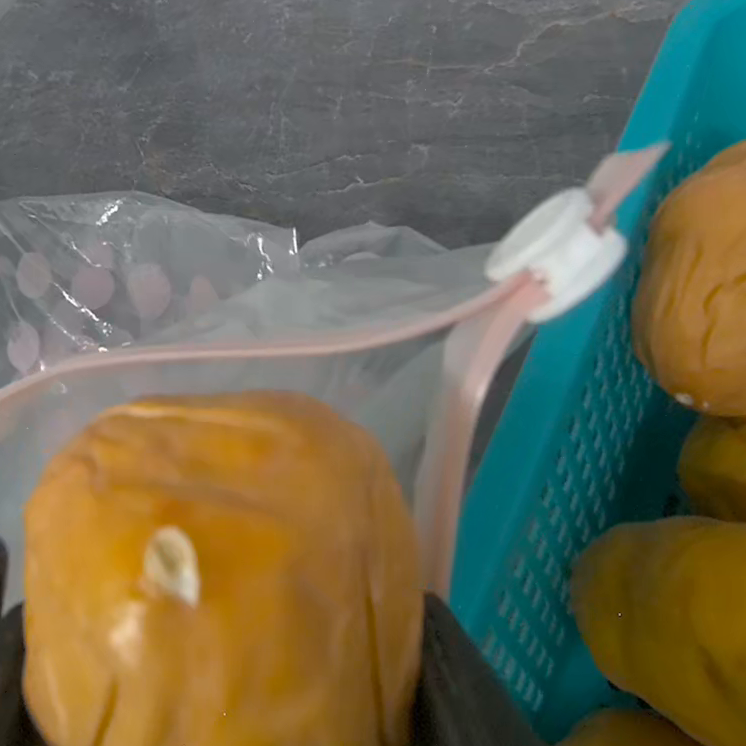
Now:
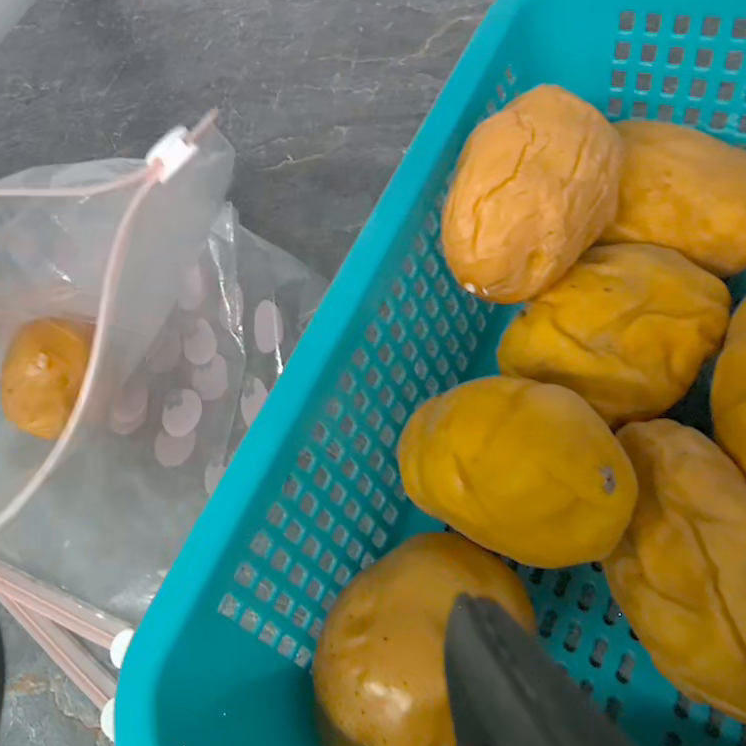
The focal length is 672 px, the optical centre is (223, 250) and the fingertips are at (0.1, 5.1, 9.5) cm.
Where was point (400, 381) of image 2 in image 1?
[573, 511]
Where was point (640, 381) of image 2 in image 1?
out of view
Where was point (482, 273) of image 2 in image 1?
[709, 384]
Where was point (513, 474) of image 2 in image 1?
out of view
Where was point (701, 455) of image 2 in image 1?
out of view
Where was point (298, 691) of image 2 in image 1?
out of view
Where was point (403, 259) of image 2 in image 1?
[592, 358]
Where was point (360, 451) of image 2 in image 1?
[531, 607]
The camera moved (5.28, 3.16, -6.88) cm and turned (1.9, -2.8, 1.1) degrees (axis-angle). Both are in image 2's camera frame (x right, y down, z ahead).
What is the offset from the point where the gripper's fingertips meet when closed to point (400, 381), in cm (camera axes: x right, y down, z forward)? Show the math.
Same point in image 1: (573, 511)
Lens distortion: small
Corrected for the turn = (573, 511) rotated by (-1.9, 2.8, -1.1) degrees = (627, 537)
Parallax in x = 627 - 400 = 227 px
Pixels from centre = 627 - 223 = 404 px
Depth = (focal length * move right - pixels from centre * move ahead) / parallax = (672 * 5.28 - 404 * (-6.88)) / 227 = (3548.16 - (-2779.52)) / 227 = 6327.68 / 227 = 27.9 cm
Right of the camera: about 7.3 cm
Down from the camera: about 5.1 cm
Offset = (right, down, depth) - fingertips = (7.3, 5.1, 27.9) - (0.1, 5.1, 9.5) = (7.2, 0.0, 18.4) cm
If I closed now, would that point be between the fingertips? no
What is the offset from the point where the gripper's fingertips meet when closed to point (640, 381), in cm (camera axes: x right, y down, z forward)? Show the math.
Same point in image 1: out of view, so can't triangulate
Estimated depth: about 25.1 cm
Right of the camera: about 15.6 cm
Down from the camera: about 4.6 cm
Offset = (right, down, depth) - fingertips = (15.6, 4.6, 25.1) - (0.1, 5.1, 9.5) = (15.5, -0.5, 15.6) cm
If I closed now, would that point be between the fingertips? no
